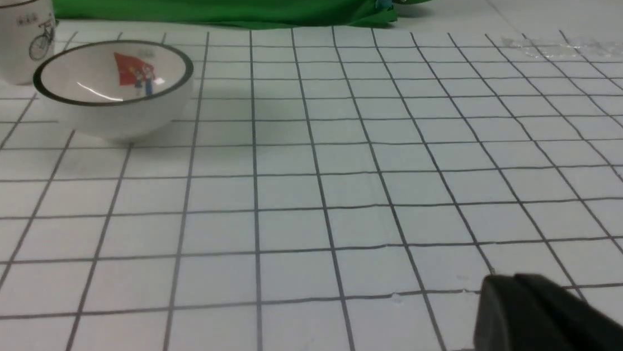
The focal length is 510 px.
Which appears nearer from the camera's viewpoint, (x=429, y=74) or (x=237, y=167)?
(x=237, y=167)

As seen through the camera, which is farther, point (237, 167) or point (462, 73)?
point (462, 73)

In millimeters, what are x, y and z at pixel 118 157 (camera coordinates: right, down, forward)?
(-149, -14, 398)

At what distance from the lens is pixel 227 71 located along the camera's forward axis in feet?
1.746

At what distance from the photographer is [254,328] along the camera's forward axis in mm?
277

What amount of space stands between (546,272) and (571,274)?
1.6 cm

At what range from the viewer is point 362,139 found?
1.442 feet

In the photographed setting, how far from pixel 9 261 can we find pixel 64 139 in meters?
0.134

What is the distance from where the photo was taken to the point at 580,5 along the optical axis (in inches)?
30.51

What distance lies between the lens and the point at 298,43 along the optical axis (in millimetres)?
602

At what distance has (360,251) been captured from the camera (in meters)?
0.329

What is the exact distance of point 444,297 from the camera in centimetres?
30.1

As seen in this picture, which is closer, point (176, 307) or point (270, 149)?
point (176, 307)

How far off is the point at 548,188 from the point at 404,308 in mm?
181

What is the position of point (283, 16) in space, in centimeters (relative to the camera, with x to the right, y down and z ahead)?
(-3.4, -19.5, 62.6)

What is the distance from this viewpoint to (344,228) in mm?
346

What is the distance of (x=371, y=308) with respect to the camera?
292 millimetres

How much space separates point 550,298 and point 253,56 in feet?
1.662

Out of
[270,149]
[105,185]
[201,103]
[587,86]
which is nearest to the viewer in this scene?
[105,185]

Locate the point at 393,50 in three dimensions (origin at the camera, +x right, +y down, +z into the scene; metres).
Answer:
(0.098, -0.149, 0.602)

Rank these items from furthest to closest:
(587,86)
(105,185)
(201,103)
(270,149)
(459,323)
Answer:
(587,86), (201,103), (270,149), (105,185), (459,323)

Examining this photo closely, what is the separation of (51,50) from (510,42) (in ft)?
1.702

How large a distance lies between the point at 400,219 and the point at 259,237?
100mm
